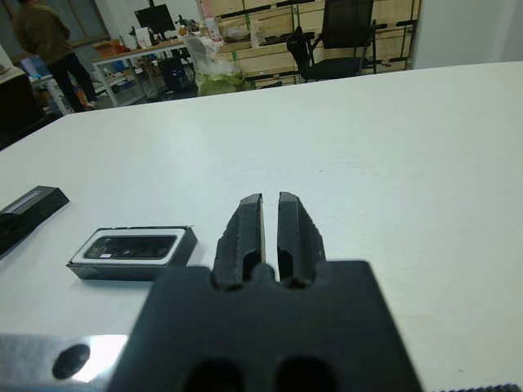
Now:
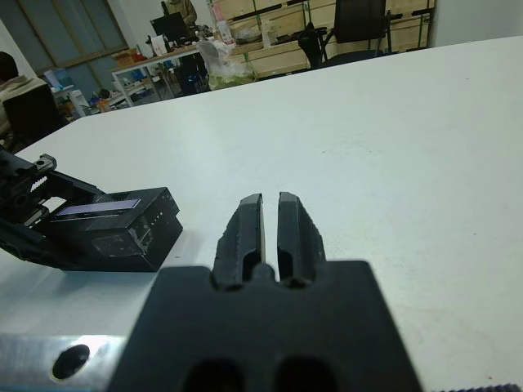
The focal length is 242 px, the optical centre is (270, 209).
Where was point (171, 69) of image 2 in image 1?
[154, 62]
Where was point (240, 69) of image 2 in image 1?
[228, 68]
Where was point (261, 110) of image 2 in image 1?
[257, 121]
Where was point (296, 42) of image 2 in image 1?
[284, 44]
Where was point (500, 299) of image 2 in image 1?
[473, 311]
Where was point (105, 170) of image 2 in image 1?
[102, 175]
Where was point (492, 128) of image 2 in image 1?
[468, 156]
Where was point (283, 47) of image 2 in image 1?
[272, 49]
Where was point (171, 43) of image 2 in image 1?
[155, 36]
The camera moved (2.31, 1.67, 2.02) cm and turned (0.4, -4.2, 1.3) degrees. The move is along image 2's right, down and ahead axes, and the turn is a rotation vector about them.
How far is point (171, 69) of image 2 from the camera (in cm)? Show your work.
Match in image 1: (154, 62)
Lens distortion: small
With the camera's turn undone = (154, 62) rotated by (-0.4, 4.2, -1.3) degrees = (172, 71)
Parallax in y = 71 - 69 = 2 px, too small to triangulate
Depth ≈ 373.7 cm
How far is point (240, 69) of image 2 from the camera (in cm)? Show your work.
Match in image 1: (228, 68)
Lens distortion: small
With the camera's turn undone = (228, 68) rotated by (-0.4, 4.2, -1.3) degrees = (243, 72)
Parallax in x = 243 - 240 = 3 px, too small to triangulate
Depth ≈ 234.5 cm
